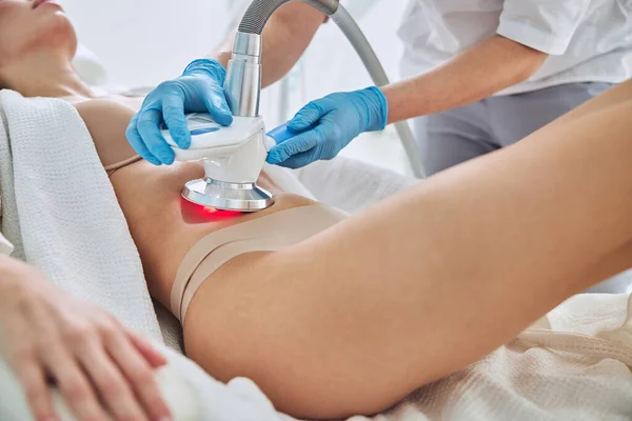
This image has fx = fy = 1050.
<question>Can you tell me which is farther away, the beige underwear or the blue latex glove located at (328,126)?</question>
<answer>The farther one is the blue latex glove.</answer>
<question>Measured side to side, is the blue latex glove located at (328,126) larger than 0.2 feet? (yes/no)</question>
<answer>yes</answer>
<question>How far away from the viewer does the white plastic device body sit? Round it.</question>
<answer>That's 5 feet.</answer>
